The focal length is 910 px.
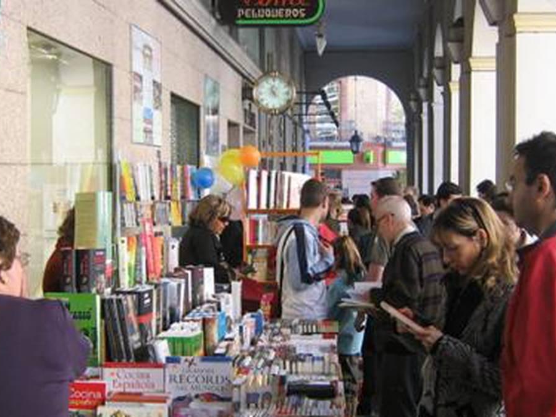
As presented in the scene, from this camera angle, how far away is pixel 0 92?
4052 mm

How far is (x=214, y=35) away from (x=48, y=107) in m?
4.94

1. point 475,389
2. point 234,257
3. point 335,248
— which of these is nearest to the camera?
point 475,389

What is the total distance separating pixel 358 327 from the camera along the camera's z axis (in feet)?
20.1

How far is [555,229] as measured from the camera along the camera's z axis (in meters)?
2.63

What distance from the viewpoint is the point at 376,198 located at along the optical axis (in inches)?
296

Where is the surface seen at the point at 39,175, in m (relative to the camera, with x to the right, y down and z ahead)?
(-1.34, -0.19, 5.06)

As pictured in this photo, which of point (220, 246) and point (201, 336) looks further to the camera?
point (220, 246)

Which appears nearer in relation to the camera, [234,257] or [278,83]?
[234,257]

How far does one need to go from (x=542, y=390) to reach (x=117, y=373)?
1.70 meters

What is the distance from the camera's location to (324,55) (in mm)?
28180

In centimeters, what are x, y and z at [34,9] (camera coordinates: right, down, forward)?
(-122, -100, 454)

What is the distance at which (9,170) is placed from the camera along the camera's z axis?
4165 mm

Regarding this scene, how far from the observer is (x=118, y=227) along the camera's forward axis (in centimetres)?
592

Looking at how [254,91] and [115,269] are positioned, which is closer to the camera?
[115,269]

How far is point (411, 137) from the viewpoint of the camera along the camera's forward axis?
26225mm

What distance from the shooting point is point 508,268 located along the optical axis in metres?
3.24

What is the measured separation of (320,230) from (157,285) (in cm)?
321

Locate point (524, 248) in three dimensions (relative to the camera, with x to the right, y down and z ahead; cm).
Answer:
(75, 12, 276)

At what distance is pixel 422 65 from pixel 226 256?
14.0m

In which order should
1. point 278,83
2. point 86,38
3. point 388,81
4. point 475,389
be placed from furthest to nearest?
point 388,81 > point 278,83 > point 86,38 > point 475,389

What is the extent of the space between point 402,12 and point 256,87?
937cm

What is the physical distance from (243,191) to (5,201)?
4729mm
